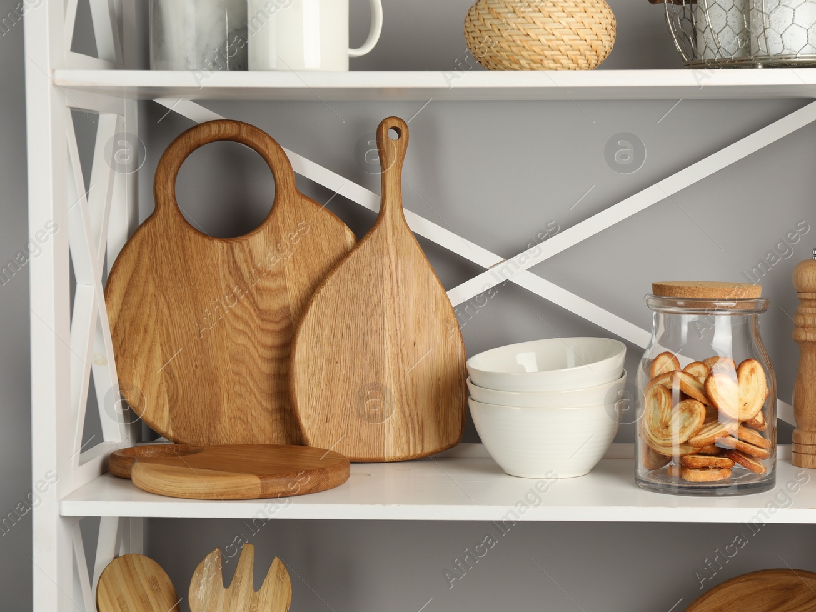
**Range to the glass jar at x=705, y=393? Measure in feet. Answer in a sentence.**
It's 3.7 ft away.

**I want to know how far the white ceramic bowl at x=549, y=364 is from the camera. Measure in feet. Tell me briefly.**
Maybe 4.2 ft.

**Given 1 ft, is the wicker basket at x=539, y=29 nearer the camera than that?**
no

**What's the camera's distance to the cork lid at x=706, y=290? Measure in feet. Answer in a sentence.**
The depth is 3.8 ft.

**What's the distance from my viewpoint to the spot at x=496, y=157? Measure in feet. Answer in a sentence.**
That's 4.4 ft.

